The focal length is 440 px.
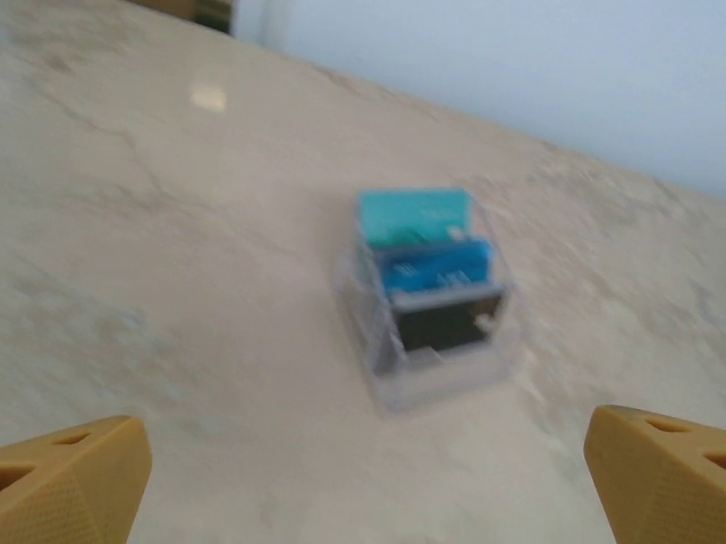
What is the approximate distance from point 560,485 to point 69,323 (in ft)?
1.015

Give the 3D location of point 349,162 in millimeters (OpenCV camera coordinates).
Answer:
(-8, -97, 404)

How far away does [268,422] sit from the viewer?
0.803 feet

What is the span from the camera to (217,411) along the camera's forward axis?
0.786 ft

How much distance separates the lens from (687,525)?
0.065 metres

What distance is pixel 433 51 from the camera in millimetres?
525

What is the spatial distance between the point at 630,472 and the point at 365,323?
206mm

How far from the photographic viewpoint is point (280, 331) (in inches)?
11.05

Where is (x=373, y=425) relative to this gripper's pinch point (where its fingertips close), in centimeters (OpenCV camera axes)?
(0.8, 5.9, 16.9)

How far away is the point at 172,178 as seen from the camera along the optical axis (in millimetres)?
327

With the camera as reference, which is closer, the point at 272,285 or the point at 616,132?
the point at 272,285

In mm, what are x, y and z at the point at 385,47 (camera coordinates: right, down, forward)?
(32, -265, 524)

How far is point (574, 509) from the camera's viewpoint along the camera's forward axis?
0.271m

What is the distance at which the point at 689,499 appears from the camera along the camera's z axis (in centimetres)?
6.5

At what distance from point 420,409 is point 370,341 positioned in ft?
0.175

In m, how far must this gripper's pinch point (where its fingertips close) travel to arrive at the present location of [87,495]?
0.051

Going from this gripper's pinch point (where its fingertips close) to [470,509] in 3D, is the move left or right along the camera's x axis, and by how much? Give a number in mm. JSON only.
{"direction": "right", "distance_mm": 63}

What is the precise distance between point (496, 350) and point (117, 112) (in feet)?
1.141

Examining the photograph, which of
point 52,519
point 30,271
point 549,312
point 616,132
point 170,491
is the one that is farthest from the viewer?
point 616,132

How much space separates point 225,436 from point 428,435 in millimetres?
120

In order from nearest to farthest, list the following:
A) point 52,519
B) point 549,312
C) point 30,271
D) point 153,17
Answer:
1. point 52,519
2. point 30,271
3. point 549,312
4. point 153,17

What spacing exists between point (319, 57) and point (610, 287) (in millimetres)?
417

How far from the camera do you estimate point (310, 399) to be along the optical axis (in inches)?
10.24

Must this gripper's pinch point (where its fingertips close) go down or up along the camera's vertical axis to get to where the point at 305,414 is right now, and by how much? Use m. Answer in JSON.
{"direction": "down", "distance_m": 0.049}

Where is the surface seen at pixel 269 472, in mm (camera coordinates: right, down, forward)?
(-47, 106, 230)

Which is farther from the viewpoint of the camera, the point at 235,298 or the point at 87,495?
the point at 235,298

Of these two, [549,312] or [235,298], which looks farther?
[549,312]
